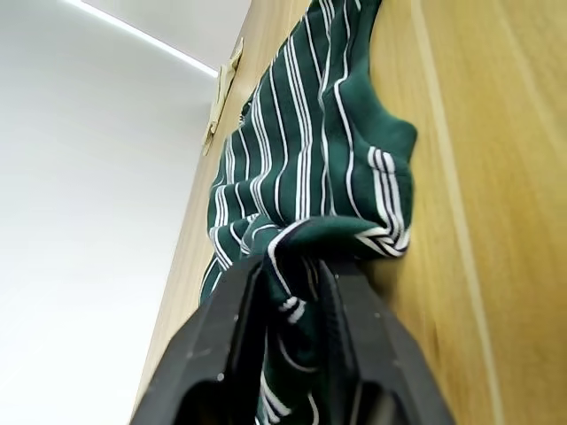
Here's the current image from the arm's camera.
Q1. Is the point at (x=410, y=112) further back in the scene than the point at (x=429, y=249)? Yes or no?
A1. Yes

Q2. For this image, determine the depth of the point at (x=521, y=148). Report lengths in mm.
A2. It's roughly 74 mm from the lens.

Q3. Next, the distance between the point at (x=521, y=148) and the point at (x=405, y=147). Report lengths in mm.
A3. Close to 33 mm.

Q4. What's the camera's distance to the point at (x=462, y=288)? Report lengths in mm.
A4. It's roughly 79 mm from the lens.

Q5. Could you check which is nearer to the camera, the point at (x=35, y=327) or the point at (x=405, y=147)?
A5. It looks like the point at (x=405, y=147) is nearer.

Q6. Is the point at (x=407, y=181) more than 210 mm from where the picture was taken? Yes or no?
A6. No

